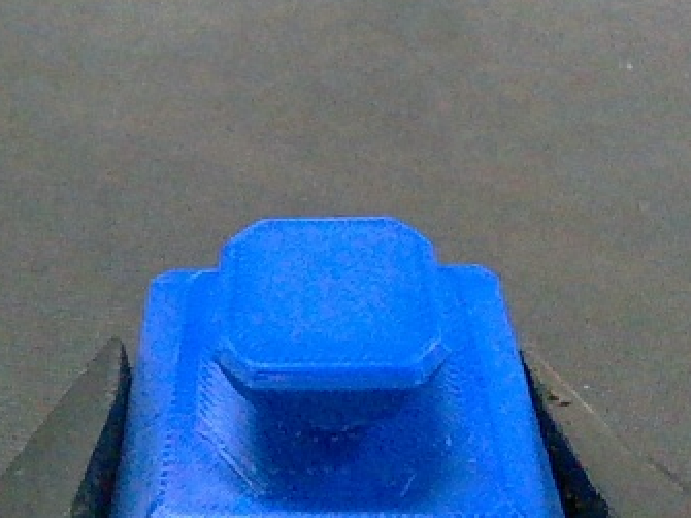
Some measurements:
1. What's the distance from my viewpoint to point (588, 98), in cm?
46 cm.
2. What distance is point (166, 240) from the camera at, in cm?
36 cm.
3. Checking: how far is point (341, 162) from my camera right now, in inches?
16 in.
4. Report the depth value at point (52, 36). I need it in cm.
48 cm.
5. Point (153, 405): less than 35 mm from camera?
No.
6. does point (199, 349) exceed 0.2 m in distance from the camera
No.
